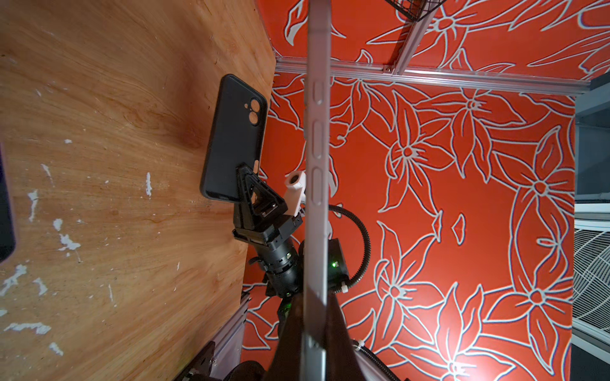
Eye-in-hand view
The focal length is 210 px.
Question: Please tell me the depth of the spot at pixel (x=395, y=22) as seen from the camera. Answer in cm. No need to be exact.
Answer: 53

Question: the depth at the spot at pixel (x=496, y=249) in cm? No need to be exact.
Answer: 63

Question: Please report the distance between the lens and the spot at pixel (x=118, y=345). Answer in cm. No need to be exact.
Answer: 25

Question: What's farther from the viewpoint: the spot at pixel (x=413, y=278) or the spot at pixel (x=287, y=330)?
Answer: spot at pixel (x=413, y=278)

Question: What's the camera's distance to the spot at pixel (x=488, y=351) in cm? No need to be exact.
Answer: 61

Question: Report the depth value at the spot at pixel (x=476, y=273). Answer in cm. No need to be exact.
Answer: 63

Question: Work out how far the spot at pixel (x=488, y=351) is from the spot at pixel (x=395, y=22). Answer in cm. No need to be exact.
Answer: 88

